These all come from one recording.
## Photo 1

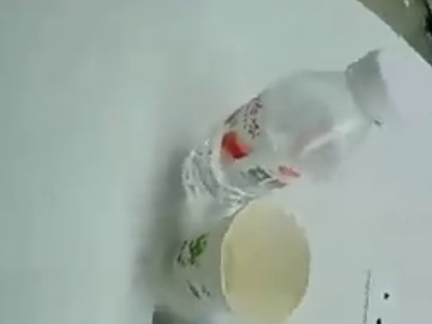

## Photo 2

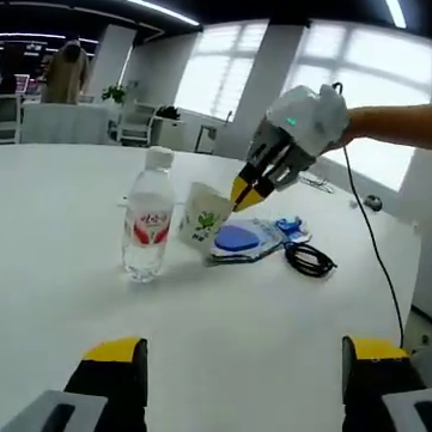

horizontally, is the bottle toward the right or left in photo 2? Left
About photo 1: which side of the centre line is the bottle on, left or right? Right
